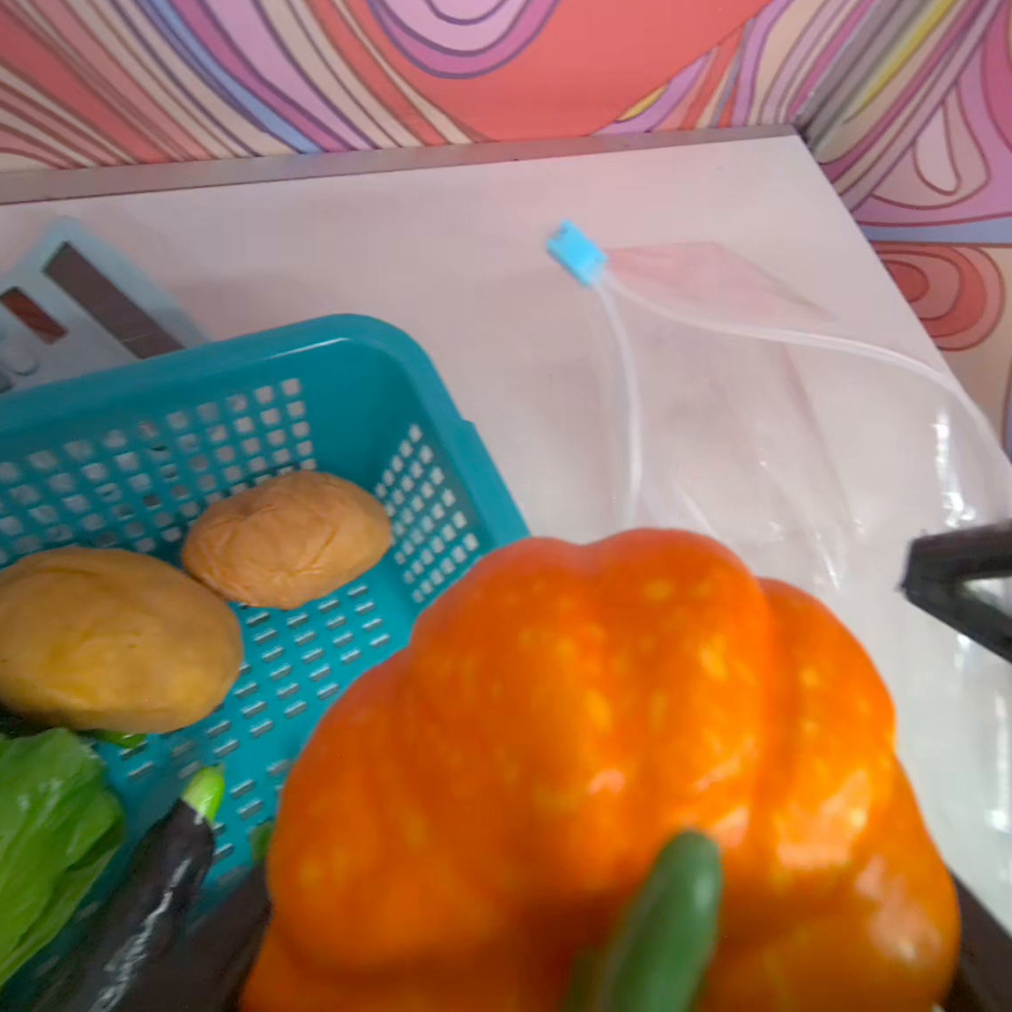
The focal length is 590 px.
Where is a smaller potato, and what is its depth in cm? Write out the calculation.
Position in the image: (297, 536)
Opposite edges: (261, 484), (310, 600)
Size in pixels = √((310 - 261)² + (600 - 484)²) = 126 px
Real size ≈ 5.3 cm
Depth = focal length · real size / size in pixels = 590 · 5.3 / 126 = 24.8 cm
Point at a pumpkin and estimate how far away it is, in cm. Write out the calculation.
Position in the image: (620, 694)
Opposite edges: (292, 771), (902, 771)
Size in pixels = 902 - 292 = 610 px
Real size ≈ 6.7 cm
Depth = focal length · real size / size in pixels = 590 · 6.7 / 610 = 6.5 cm
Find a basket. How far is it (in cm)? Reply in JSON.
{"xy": [291, 397], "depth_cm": 25.5}
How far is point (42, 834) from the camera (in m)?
0.203
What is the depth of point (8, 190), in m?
0.339
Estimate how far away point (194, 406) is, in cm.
23.3
